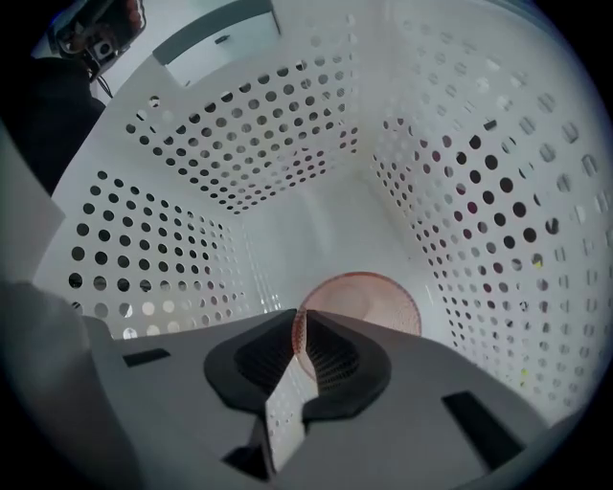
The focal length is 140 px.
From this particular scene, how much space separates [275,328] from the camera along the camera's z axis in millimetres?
86

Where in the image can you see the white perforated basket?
(239,153)

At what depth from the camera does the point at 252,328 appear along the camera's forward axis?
81 millimetres

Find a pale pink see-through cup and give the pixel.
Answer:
(369, 306)
